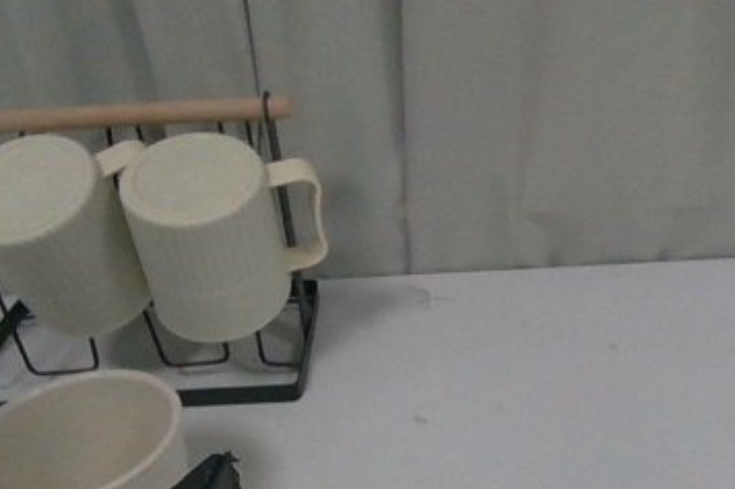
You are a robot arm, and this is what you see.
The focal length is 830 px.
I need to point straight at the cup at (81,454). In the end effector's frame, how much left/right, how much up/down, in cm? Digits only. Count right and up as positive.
-21.0, -22.0
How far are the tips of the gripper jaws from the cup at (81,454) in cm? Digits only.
38.7
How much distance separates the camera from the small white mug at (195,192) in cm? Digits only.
43.1
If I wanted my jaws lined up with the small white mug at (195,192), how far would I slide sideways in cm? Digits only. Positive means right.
-15.5
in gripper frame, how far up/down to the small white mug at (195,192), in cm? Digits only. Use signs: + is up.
-10.9
